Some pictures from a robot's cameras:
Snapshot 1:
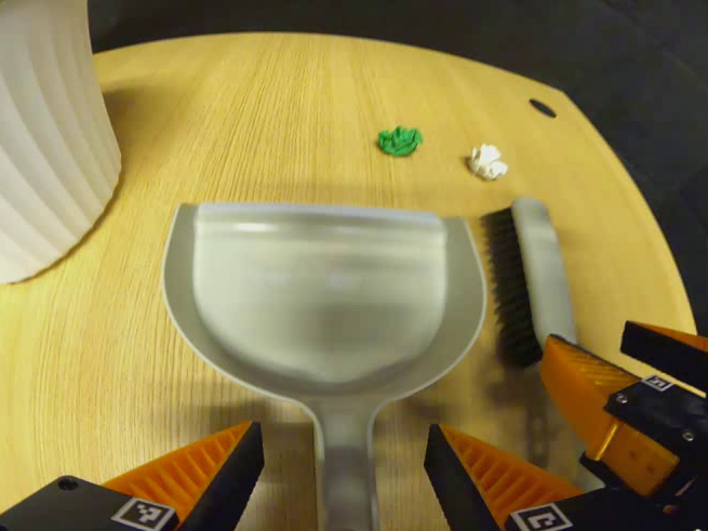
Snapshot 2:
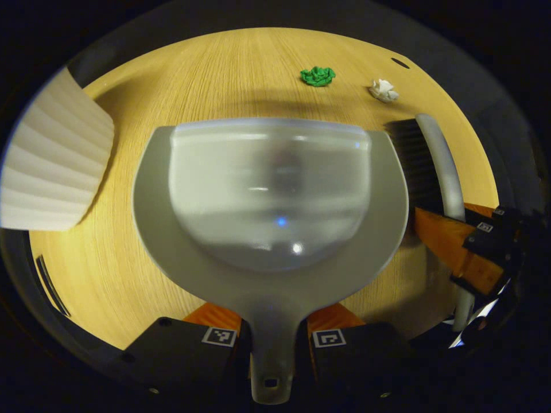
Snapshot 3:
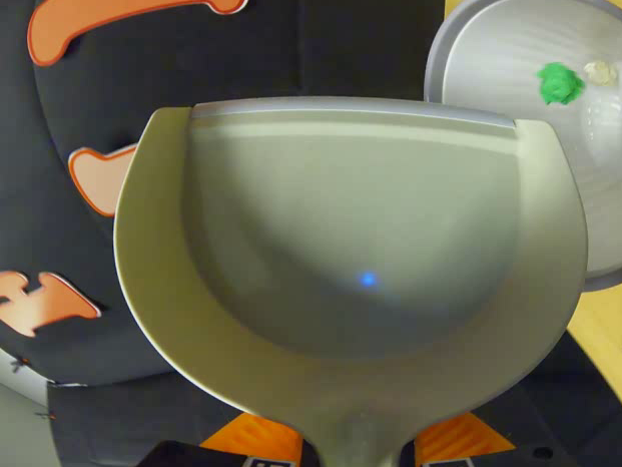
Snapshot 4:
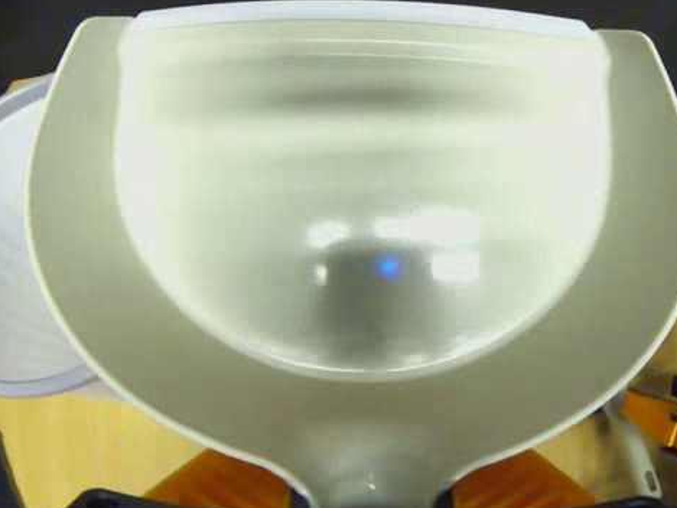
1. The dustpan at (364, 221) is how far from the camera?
15.3 cm
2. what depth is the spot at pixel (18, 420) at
36.6 cm
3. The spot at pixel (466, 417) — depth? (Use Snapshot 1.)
18.6 cm
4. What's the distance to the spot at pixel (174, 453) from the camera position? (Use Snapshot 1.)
9.7 cm
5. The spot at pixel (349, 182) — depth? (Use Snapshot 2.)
15.3 cm
